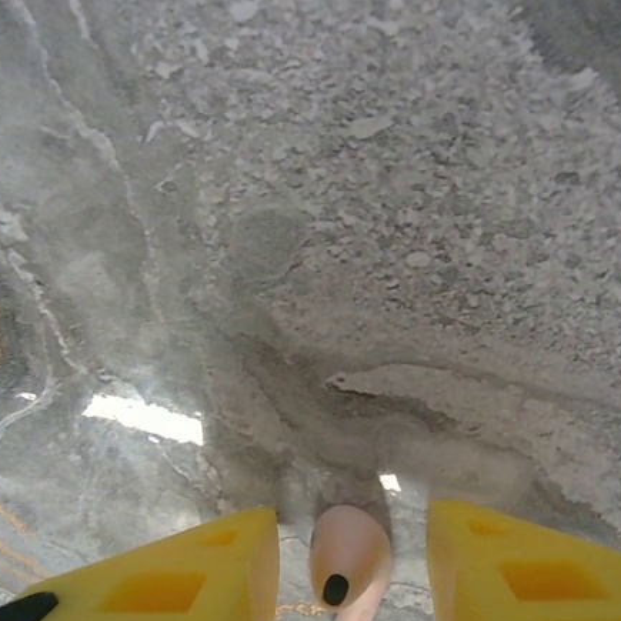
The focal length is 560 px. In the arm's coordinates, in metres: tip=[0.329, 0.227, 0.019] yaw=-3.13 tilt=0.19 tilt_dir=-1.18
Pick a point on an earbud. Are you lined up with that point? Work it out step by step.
Earbud: at (347, 563)
Going straight down, the gripper lands at: (352, 530)
Error right in the image ≈ 0.000 m
Error up in the image ≈ -0.002 m
Image right, in the arm's axes = (cos(yaw), sin(yaw)) = (cos(-3.13), sin(-3.13)) = (-1.000, -0.012)
Image up, in the arm's axes = (-sin(yaw), cos(yaw)) = (0.012, -1.000)
Move = error right × image right + error up × image up = 0.000 × (-1.000, -0.012) + (-0.002) × (0.012, -1.000) = (0.000, 0.002) m
Goal = tip + move = (0.329, 0.227) + (0.000, 0.002) = (0.329, 0.229) m
Length of the move = √(0.000² + 0.002²) = 0.002 m
Lined up (within 0.02 m)? 0.002 < 0.02, so yes
